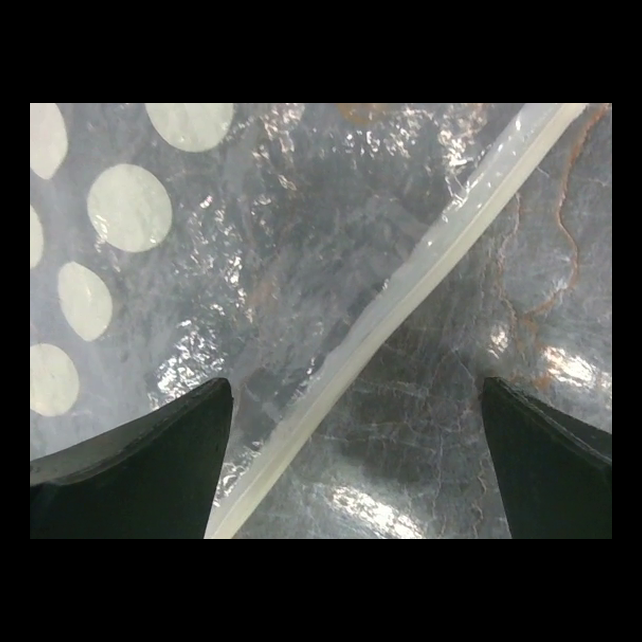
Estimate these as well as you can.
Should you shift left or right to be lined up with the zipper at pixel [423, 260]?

right

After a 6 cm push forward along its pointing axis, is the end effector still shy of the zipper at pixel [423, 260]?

no

